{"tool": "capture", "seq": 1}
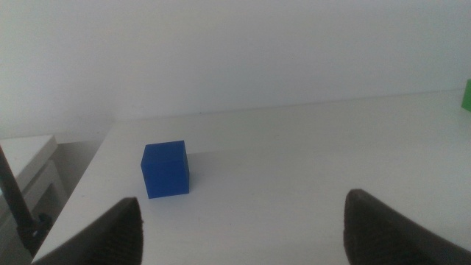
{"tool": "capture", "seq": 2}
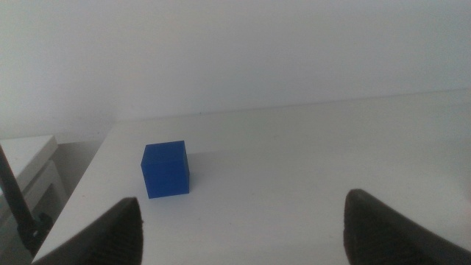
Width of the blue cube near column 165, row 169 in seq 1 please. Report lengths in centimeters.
~5.3 centimeters.

